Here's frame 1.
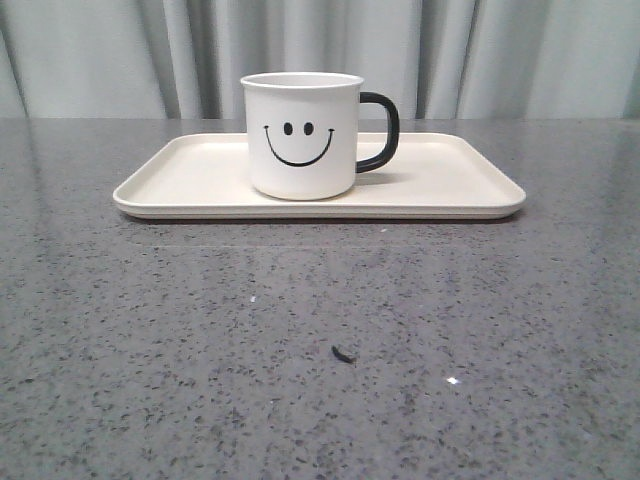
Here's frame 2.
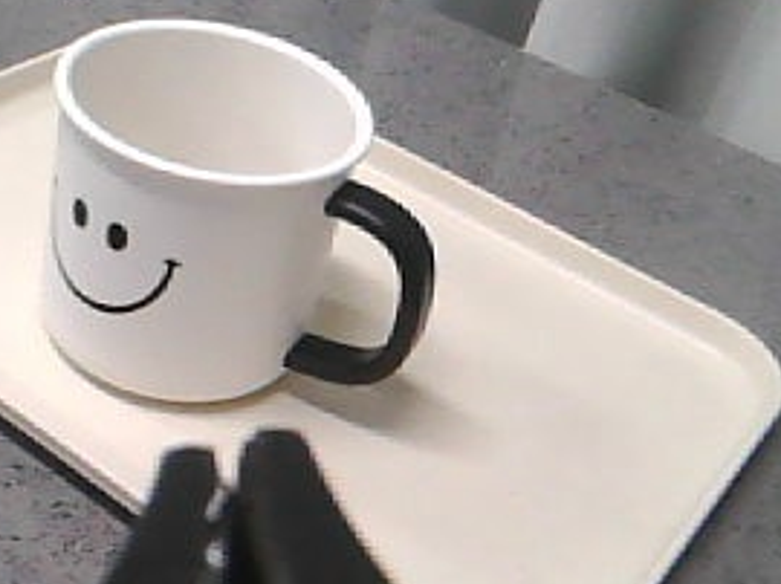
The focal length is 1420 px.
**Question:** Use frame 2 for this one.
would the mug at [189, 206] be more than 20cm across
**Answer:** No

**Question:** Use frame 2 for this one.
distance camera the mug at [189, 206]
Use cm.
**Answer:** 38.0cm

